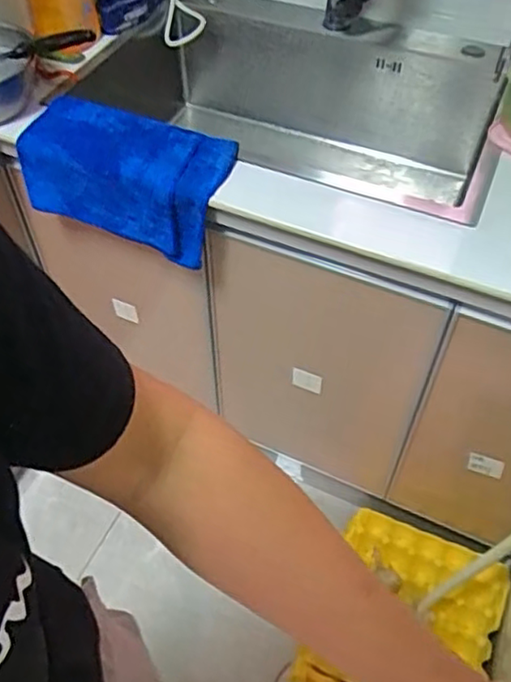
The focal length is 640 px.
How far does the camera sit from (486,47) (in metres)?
0.991

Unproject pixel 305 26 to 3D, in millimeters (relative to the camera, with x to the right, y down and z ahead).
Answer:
(83, -518, 1022)

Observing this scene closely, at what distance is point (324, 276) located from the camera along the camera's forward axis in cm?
86.1

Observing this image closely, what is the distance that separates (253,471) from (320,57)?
87.6cm

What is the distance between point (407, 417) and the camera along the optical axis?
3.451ft

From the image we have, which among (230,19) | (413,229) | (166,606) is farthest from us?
(166,606)

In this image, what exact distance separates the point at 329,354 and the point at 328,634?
646 millimetres

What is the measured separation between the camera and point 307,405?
1.102 meters

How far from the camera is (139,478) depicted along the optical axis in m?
0.351

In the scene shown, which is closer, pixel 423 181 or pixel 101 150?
pixel 101 150

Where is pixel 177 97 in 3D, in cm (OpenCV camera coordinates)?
(-15.1, -46.9, 120.2)

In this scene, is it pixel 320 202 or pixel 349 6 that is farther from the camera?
pixel 349 6

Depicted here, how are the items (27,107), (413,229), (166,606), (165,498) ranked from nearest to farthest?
(165,498) → (413,229) → (27,107) → (166,606)

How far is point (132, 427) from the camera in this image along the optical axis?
0.344 meters

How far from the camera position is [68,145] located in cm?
85.0

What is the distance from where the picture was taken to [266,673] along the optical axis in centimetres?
116.2

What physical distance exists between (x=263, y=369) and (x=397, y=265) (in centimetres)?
37.8

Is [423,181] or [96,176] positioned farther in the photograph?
[423,181]

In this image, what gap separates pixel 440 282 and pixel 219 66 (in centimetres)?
64.6

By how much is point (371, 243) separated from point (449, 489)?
0.538 meters

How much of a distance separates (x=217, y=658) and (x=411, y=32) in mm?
1119

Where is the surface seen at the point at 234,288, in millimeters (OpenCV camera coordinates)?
(-31, -79, 959)

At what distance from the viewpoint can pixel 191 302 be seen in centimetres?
103.5
